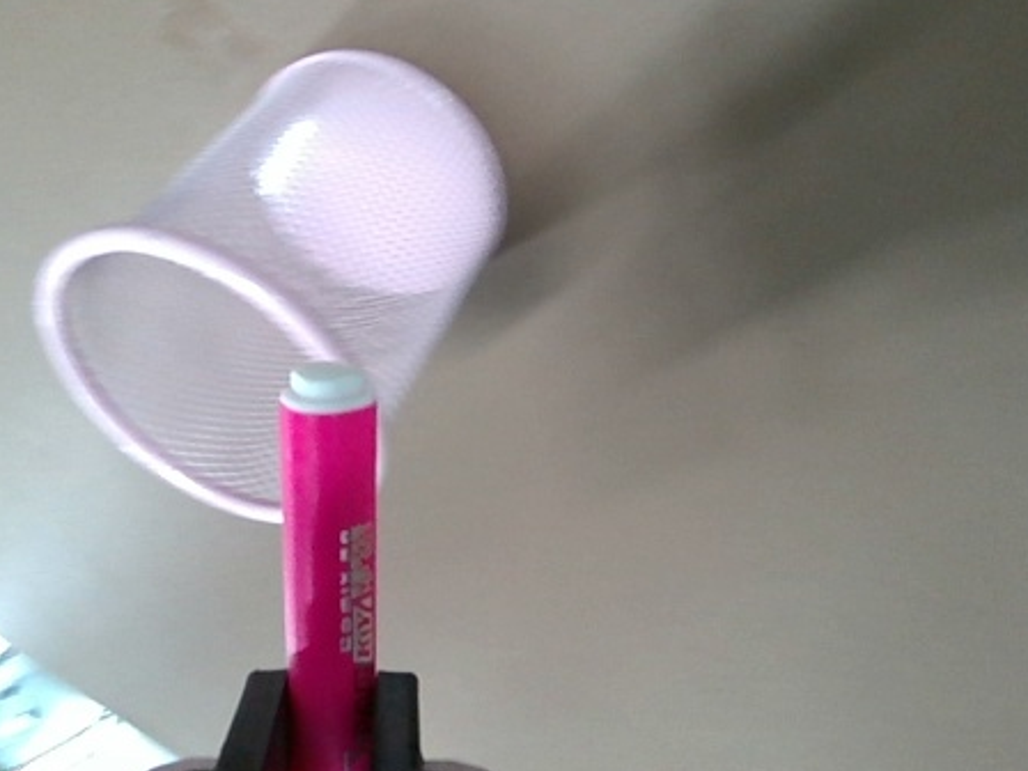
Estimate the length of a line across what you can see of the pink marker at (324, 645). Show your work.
Actual size ≈ 1.5 cm
Endpoints: (285, 645), (375, 645)
Size in pixels = 375 - 285 = 90 px
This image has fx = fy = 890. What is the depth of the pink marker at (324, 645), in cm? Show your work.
Distance from the camera = focal length · actual size / size in pixels = 890 · 1.5 / 90 = 14.8 cm
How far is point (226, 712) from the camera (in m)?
0.688
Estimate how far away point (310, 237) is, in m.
0.216
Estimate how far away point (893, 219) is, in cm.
21.1
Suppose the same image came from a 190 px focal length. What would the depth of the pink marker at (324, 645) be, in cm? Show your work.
Distance from the camera = focal length · actual size / size in pixels = 190 · 1.5 / 90 = 3.2 cm
